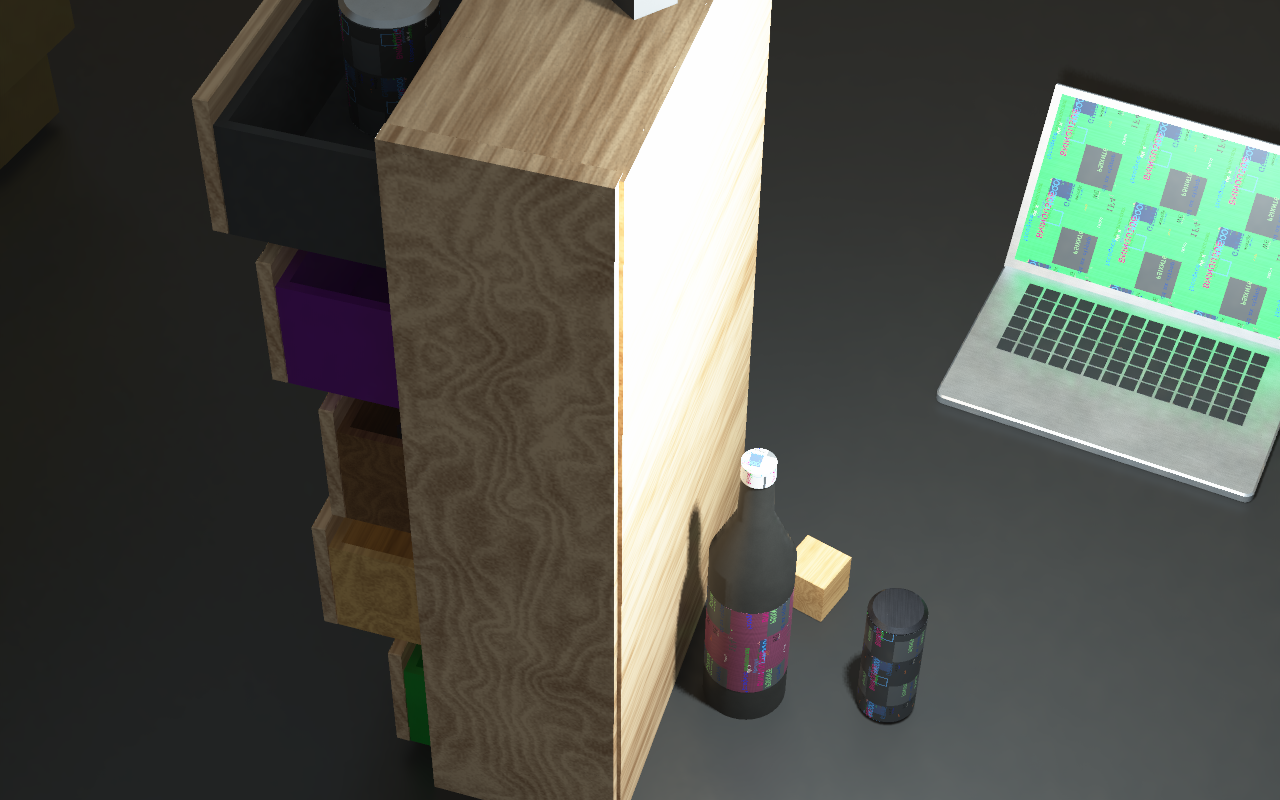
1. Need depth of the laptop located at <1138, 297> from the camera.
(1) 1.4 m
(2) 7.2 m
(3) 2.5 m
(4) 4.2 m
(3)
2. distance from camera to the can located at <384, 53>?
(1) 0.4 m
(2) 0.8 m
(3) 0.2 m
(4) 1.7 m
(4)
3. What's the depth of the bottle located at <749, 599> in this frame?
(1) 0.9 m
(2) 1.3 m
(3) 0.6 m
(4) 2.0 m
(4)
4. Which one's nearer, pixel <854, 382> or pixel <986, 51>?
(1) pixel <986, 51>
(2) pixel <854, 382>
(2)
